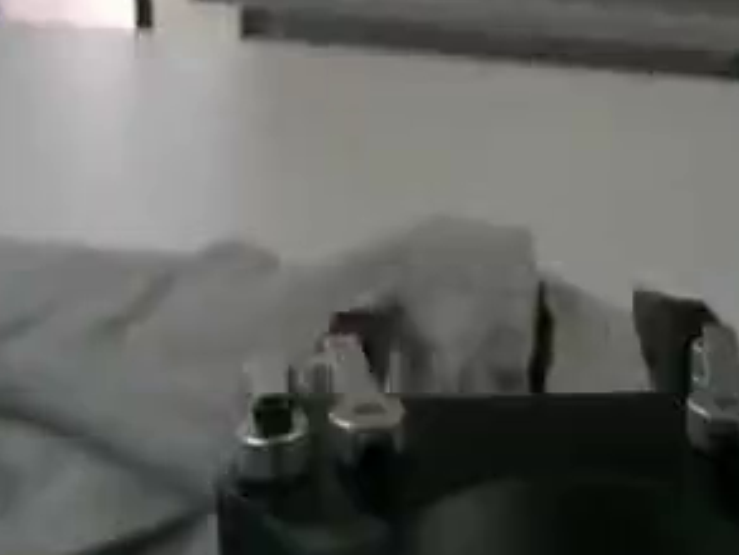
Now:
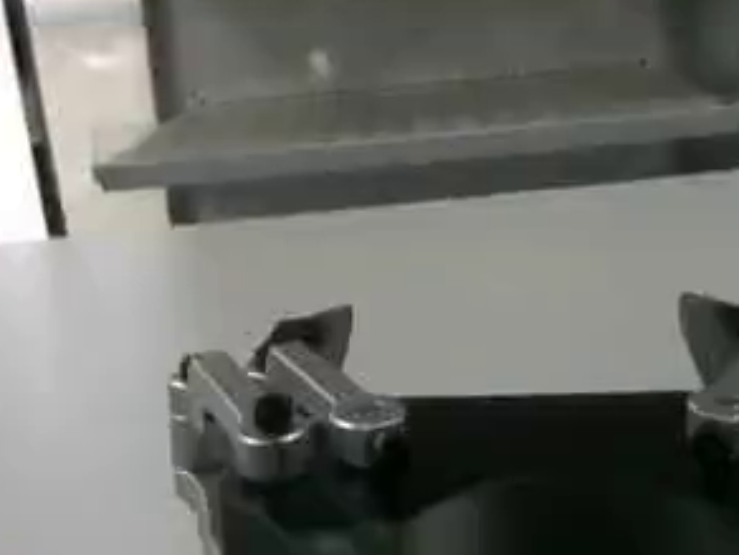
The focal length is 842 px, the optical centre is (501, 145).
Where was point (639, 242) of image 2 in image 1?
[699, 135]
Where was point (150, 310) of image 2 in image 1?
[254, 111]
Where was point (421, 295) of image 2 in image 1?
[497, 143]
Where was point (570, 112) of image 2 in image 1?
[645, 8]
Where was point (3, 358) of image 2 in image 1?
[129, 127]
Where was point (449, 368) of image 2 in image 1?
[519, 207]
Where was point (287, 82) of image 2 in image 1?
out of view
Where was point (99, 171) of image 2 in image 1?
out of view
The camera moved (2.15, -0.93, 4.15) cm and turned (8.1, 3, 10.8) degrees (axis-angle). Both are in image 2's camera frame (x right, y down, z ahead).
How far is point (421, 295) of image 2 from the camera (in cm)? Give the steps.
In image 1: (497, 143)
Lens distortion: small
Corrected for the turn = (497, 143) rotated by (-8.1, -3, -10.8) degrees = (464, 267)
Disparity in x = 464 - 421 = 43 px
Pixels from centre = 464 - 501 = -37 px
Depth = (focal length * move right - pixels from centre * move ahead) / disparity = (842 * 2.15 - (-37) * 4.15) / 43 = (1810.3 - (-153.55)) / 43 = 1963.85 / 43 = 45.7 cm
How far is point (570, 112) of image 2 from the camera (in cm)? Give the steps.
In image 1: (645, 8)
Lens distortion: small
Corrected for the turn = (645, 8) rotated by (-8.1, -3, -10.8) degrees = (582, 108)
Disparity in x = 582 - 570 = 12 px
Pixels from centre = 582 - 501 = 81 px
Depth = (focal length * move right - pixels from centre * move ahead) / disparity = (842 * 2.15 - 81 * 4.15) / 12 = (1810.3 - 336.15) / 12 = 1474.15 / 12 = 122.8 cm
